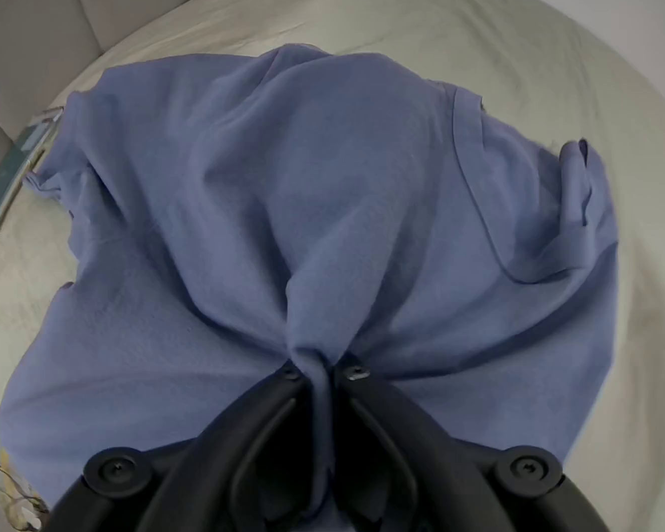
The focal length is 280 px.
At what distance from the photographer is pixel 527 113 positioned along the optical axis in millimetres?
177

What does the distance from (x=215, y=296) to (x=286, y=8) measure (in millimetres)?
322

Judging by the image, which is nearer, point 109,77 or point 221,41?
point 109,77

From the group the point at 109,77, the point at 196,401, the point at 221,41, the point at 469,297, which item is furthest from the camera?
the point at 221,41

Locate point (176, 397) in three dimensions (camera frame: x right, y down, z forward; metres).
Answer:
(-0.065, 0.058, 0.102)

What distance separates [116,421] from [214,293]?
0.083 meters

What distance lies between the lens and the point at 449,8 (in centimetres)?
25.4

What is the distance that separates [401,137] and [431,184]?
2.9 centimetres

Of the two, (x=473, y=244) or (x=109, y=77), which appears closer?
(x=473, y=244)

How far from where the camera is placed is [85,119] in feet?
0.421

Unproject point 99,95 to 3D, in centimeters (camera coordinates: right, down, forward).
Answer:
(-18.4, -12.9, 14.5)

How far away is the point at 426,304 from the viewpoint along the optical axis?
11.9 centimetres

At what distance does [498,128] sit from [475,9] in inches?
12.86

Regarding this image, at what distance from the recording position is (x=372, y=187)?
11.4 centimetres

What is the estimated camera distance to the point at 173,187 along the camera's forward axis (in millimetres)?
130

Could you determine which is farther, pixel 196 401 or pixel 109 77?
pixel 109 77

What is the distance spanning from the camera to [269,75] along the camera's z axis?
144mm

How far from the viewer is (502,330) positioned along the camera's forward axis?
4.65 inches

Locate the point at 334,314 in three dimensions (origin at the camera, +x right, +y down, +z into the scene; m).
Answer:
(0.001, 0.017, 0.099)

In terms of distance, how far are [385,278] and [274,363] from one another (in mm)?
58

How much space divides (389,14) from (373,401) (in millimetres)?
353

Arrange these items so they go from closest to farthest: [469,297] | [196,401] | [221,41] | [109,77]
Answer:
[196,401], [469,297], [109,77], [221,41]

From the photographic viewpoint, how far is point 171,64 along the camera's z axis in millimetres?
159
